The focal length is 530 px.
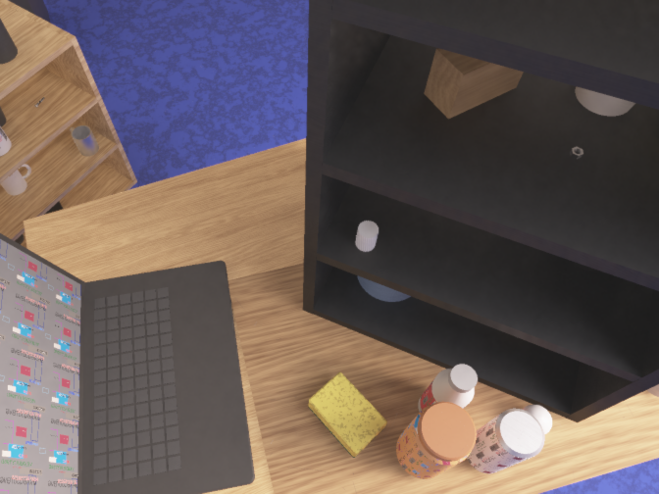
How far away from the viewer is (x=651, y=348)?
0.591m

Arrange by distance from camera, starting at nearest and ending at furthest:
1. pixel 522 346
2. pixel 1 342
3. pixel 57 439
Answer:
1. pixel 1 342
2. pixel 57 439
3. pixel 522 346

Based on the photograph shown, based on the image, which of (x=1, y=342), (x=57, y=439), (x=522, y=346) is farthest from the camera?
(x=522, y=346)

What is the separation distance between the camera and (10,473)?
1.823ft

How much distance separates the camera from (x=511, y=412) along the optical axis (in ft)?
2.015

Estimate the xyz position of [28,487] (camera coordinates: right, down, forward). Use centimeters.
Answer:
(-33.6, 26.9, 57.5)

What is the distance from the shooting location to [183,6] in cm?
255.5

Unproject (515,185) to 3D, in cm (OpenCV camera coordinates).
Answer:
(16.6, -5.5, 49.2)

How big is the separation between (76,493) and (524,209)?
613 millimetres

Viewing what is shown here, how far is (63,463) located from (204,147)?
1637 millimetres

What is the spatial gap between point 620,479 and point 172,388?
4.687ft

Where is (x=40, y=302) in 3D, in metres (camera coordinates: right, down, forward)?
(-0.385, 0.074, 0.686)

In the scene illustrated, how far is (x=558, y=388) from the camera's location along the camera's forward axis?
752 mm

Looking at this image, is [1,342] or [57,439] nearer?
[1,342]

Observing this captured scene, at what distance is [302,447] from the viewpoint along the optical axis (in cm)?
70.8

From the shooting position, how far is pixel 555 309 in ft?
2.042

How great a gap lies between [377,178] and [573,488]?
1458mm

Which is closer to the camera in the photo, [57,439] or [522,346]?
[57,439]

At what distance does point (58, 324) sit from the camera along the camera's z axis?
70.7cm

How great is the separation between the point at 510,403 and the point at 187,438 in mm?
440

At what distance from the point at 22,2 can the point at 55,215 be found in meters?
1.641

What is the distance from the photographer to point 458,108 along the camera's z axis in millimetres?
524
